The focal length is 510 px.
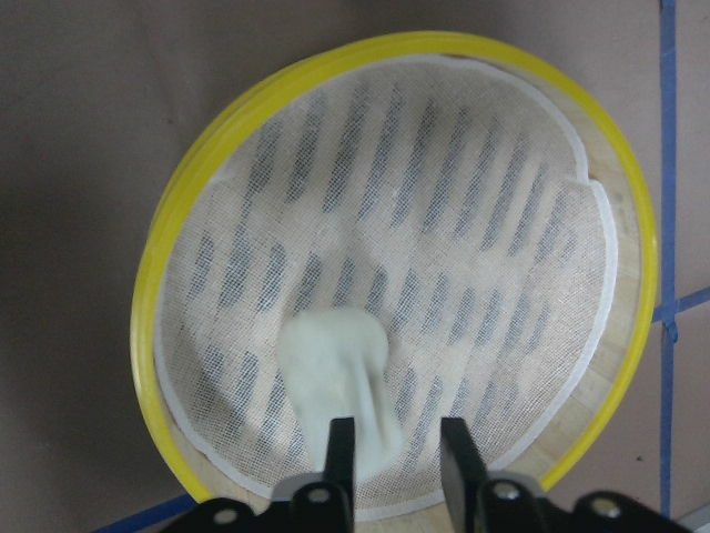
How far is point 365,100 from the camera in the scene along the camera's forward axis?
0.695ft

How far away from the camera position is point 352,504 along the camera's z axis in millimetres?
125

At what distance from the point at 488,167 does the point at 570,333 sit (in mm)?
100

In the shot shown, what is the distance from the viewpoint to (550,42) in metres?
0.251

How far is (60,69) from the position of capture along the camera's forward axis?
0.654 feet

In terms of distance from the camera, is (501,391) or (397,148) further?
(501,391)

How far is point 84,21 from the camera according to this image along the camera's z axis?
0.197 m

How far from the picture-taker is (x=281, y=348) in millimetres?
234

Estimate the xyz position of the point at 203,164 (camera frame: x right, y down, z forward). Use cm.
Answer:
(-5.3, -3.6, 17.8)

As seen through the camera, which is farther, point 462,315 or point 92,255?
point 462,315

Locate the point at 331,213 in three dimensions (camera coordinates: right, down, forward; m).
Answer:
(-0.012, -0.024, 0.226)

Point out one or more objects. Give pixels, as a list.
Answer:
- bun (332, 366)

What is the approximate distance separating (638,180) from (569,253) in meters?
0.046

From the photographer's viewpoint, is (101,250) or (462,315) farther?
(462,315)

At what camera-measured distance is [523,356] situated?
272mm

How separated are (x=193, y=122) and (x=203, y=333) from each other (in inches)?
3.55

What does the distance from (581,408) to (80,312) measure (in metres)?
0.250

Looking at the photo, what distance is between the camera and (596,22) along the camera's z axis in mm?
255
